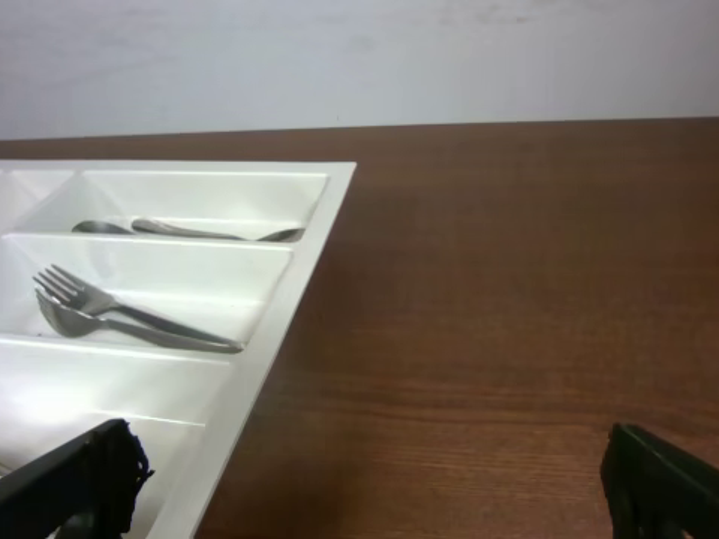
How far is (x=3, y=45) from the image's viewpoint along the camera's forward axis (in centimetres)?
60.3

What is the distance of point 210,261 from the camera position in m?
0.365

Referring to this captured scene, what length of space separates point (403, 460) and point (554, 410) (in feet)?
0.305

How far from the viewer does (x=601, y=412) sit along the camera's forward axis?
0.903 feet

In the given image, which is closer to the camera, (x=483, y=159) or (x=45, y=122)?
(x=483, y=159)

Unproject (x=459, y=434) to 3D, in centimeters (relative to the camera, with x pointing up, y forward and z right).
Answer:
(-9.4, 27.5, 5.7)

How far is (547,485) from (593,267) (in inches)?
7.50

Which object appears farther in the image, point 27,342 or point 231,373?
point 27,342

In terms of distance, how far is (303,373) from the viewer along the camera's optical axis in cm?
32.4

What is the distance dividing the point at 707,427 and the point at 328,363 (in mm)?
223

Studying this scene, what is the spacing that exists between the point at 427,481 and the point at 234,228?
29.6 centimetres

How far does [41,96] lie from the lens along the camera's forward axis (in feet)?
2.096

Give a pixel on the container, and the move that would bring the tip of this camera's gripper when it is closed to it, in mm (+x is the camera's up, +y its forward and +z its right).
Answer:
(301, 285), offset (24, 222, -39)

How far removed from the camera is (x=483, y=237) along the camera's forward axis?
1.377ft

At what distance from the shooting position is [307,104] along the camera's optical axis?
602 mm

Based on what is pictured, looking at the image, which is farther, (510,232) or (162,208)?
(162,208)

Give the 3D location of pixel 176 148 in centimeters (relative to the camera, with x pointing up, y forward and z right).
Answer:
(15.4, 62.4, -23.4)

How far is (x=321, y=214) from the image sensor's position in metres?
0.380
